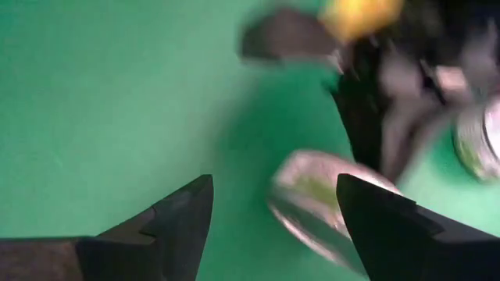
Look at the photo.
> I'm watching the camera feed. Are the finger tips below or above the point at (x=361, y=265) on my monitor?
In the image, the finger tips are above the point at (x=361, y=265).
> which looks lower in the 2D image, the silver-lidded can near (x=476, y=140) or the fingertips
In the 2D image, the fingertips appear lower than the silver-lidded can near (x=476, y=140).
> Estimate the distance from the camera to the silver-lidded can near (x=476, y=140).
I'd estimate 249 millimeters.
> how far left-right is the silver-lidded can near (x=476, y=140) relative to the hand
210 millimeters right or so.
